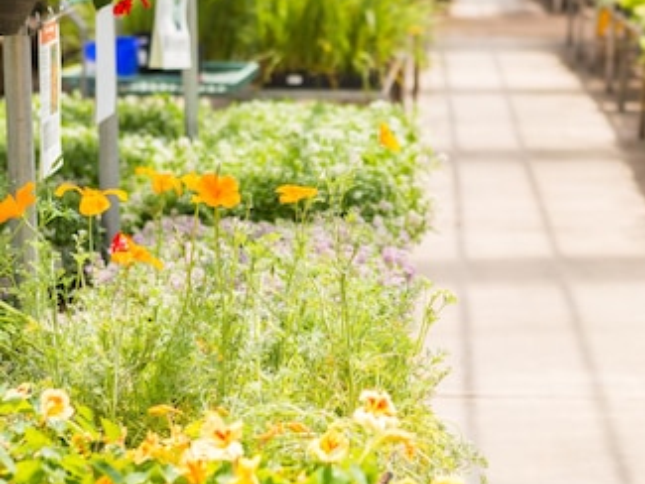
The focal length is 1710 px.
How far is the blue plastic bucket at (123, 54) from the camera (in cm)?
604.3
